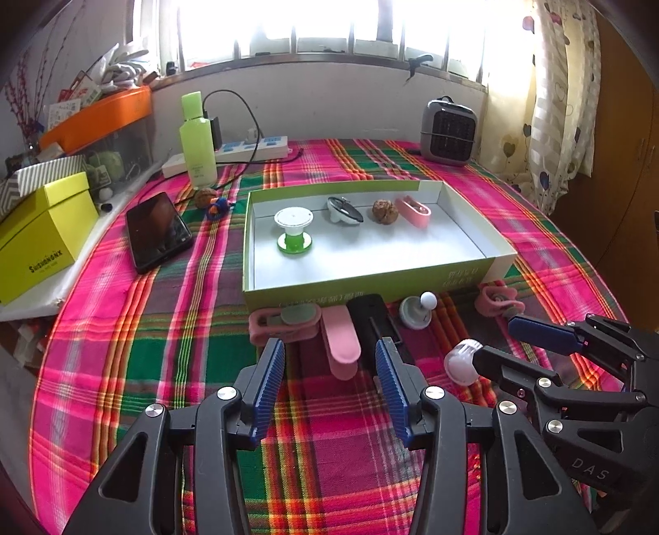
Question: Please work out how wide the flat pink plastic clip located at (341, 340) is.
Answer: 2.0 cm

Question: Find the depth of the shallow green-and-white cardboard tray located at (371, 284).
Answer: 17.1 cm

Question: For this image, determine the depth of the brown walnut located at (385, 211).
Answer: 25.3 cm

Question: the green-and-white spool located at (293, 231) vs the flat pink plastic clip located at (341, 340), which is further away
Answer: The green-and-white spool

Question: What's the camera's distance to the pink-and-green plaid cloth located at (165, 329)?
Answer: 17.1 cm

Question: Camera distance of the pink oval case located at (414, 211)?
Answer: 26.1 cm

